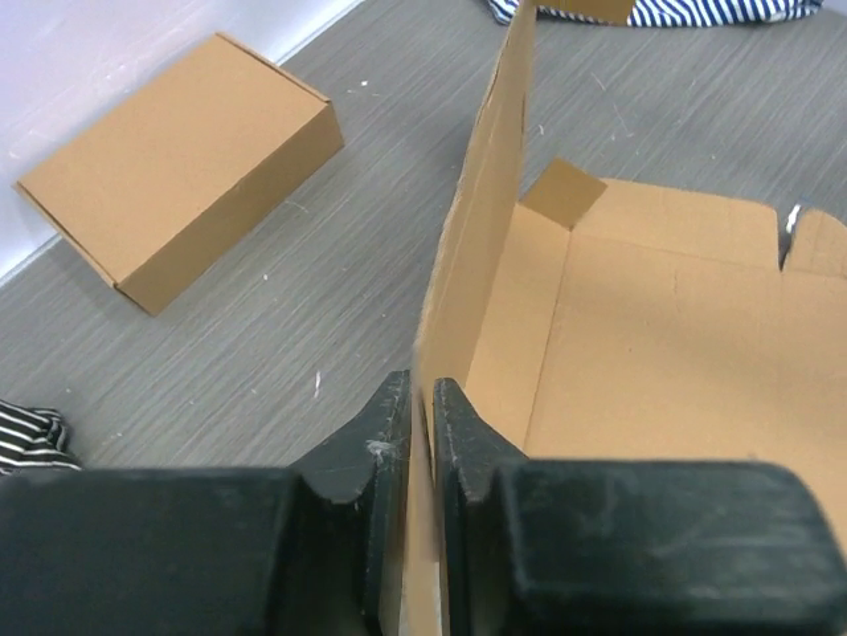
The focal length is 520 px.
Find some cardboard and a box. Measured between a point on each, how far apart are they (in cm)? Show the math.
Cardboard: pixel (613, 318), depth ≈ 43.6 cm
Box: pixel (175, 175), depth ≈ 47.7 cm
Difference in the image plane ≈ 41.1 cm
Depth difference = 47.7 − 43.6 = 4.1 cm
Total distance = √(difference in the image plane² + depth difference²) = √(41.1² + 4.1²) = 41.3 cm
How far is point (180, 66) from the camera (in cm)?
53.7
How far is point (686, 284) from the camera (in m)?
0.442
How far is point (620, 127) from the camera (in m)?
0.527
